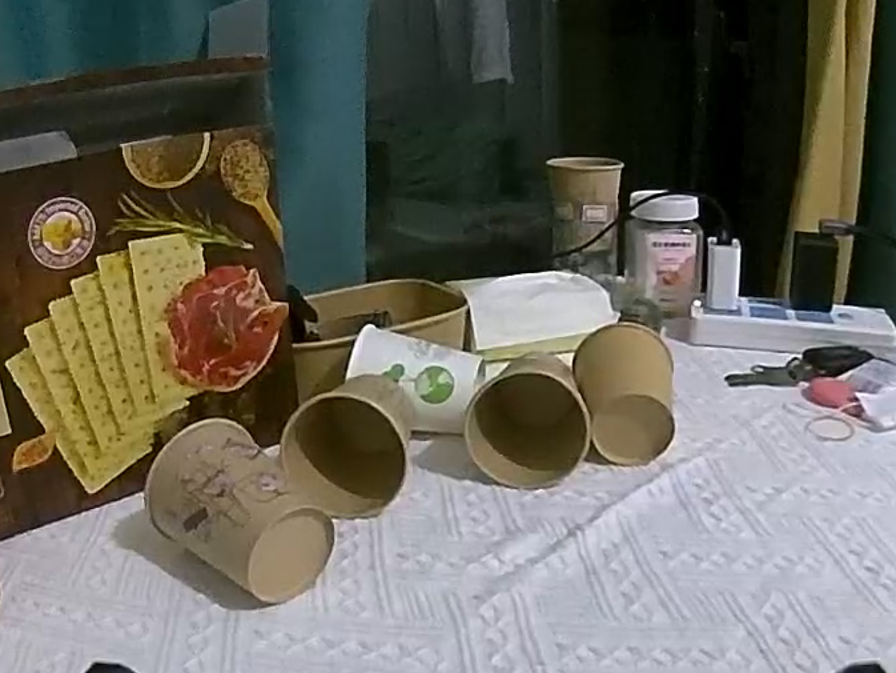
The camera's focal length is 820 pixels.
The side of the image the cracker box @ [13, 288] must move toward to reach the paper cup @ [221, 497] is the right.
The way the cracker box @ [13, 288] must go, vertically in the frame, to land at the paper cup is down.
